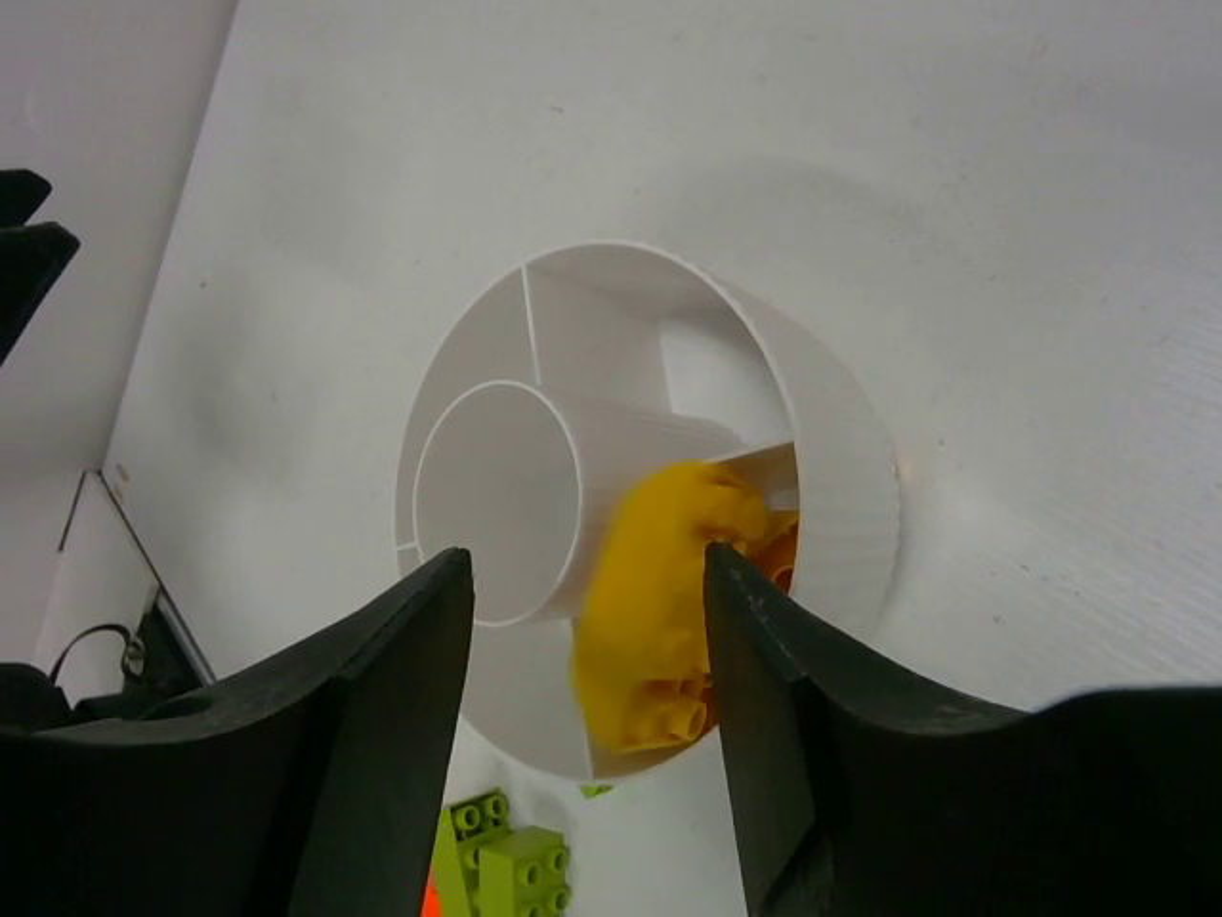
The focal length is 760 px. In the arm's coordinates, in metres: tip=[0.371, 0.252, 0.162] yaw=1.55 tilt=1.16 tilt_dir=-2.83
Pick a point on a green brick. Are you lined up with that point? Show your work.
Green brick: at (524, 868)
Spot straight below the gripper: (673, 565)
Offset right in the image ≈ -0.132 m
Offset up in the image ≈ -0.114 m
Image right, in the arm's axes = (cos(yaw), sin(yaw)) = (cos(1.55), sin(1.55)) = (0.021, 1.000)
Image up, in the arm's axes = (-sin(yaw), cos(yaw)) = (-1.000, 0.021)
Move = offset right × image right + offset up × image up = -0.132 × (0.021, 1.000) + (-0.114) × (-1.000, 0.021) = (0.111, -0.134) m
Goal = tip + move = (0.371, 0.252) + (0.111, -0.134) = (0.482, 0.118) m
Length of the move = √(0.111² + (-0.134)²) = 0.174 m
Lined up (within 0.02 m)? 0.174 ≥ 0.02, so no
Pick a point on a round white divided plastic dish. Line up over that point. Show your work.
Round white divided plastic dish: at (608, 363)
Spot straight below the gripper: (673, 565)
Offset right in the image ≈ -0.048 m
Offset up in the image ≈ 0.067 m
Image right, in the arm's axes = (cos(yaw), sin(yaw)) = (cos(1.55), sin(1.55)) = (0.021, 1.000)
Image up, in the arm's axes = (-sin(yaw), cos(yaw)) = (-1.000, 0.021)
Move = offset right × image right + offset up × image up = -0.048 × (0.021, 1.000) + 0.067 × (-1.000, 0.021) = (-0.068, -0.047) m
Goal = tip + move = (0.371, 0.252) + (-0.068, -0.047) = (0.303, 0.205) m
Length of the move = √((-0.068)² + (-0.047)²) = 0.083 m
Lined up before the move (within 0.02 m)? 0.083 ≥ 0.02, so no
